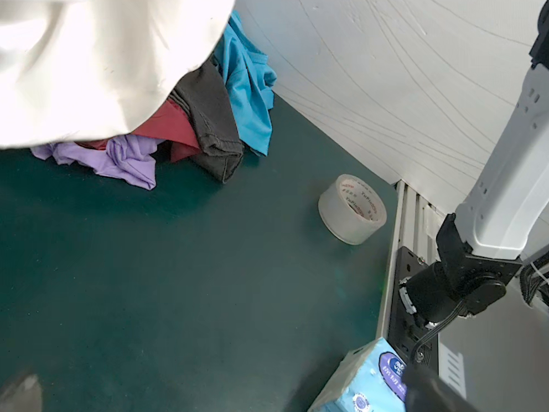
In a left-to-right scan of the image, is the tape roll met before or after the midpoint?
after
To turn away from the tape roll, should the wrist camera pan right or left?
left
